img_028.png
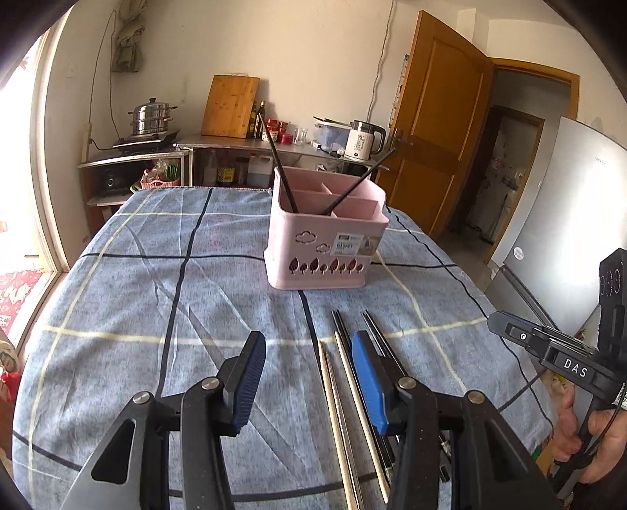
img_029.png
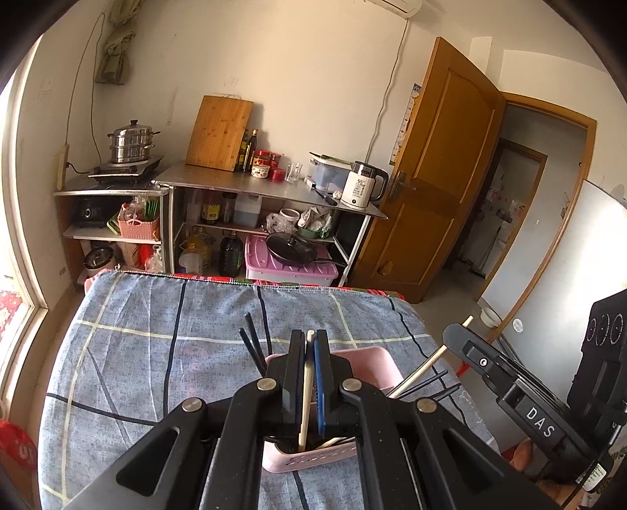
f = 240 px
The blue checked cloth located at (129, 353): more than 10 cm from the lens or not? yep
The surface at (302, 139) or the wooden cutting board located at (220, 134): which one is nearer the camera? wooden cutting board located at (220, 134)
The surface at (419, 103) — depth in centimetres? 99.3
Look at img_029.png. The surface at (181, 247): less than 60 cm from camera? nope
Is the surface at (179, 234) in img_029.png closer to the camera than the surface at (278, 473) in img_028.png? nope
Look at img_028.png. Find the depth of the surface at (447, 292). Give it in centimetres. 38.9
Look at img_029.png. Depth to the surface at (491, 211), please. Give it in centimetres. 274.0
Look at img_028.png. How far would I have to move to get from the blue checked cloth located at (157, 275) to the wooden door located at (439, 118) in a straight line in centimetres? 176.6
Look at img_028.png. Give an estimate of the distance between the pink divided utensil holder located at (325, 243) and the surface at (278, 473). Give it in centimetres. 25.6
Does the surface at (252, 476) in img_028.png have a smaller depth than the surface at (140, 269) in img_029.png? yep
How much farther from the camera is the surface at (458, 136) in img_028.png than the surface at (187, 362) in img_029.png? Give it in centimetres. 97.9
